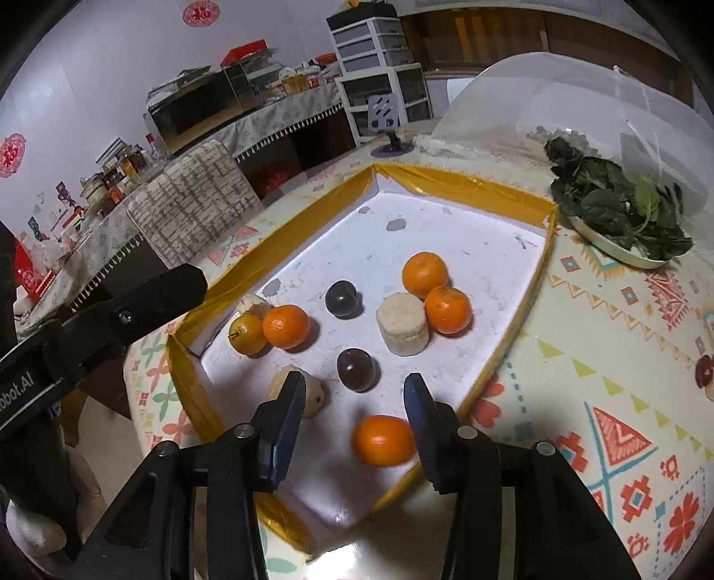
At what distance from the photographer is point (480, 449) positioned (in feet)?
0.217

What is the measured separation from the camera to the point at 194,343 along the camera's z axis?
235 millimetres

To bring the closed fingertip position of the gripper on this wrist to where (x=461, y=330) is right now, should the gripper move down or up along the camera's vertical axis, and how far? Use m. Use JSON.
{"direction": "up", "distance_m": 0.020}

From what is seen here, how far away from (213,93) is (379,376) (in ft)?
4.577

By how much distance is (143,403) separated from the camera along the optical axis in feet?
0.752

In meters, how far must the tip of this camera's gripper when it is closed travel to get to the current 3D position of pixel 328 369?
0.072

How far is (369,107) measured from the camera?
0.398 metres

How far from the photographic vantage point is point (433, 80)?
3.497 ft

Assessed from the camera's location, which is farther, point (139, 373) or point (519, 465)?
point (139, 373)

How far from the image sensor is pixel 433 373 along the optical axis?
17.4cm

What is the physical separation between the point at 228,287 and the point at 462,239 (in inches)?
9.27

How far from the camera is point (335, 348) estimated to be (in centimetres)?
20.9

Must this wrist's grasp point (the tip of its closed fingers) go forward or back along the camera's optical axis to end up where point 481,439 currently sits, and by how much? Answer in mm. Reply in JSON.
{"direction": "back", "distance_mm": 59}

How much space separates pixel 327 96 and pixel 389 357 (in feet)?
5.214

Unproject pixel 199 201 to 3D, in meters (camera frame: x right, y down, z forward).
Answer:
(-0.520, -0.360, 0.774)

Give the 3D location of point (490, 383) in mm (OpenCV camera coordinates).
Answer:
(91, 50, 160)

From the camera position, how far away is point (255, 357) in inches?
8.82

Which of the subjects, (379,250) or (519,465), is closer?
(519,465)

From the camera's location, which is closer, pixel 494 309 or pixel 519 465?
pixel 519 465

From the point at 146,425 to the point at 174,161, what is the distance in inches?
45.42

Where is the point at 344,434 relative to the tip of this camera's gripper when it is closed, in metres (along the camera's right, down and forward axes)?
(-0.007, 0.045, 0.034)

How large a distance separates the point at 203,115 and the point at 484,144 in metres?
1.195

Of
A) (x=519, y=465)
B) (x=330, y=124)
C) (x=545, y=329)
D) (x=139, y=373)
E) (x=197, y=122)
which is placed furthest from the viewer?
(x=330, y=124)

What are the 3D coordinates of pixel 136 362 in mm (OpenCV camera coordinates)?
(-289, 73, 278)

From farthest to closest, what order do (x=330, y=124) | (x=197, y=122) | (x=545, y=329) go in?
(x=330, y=124)
(x=197, y=122)
(x=545, y=329)

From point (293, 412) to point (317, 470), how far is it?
0.087 metres

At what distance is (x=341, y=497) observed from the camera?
0.448 ft
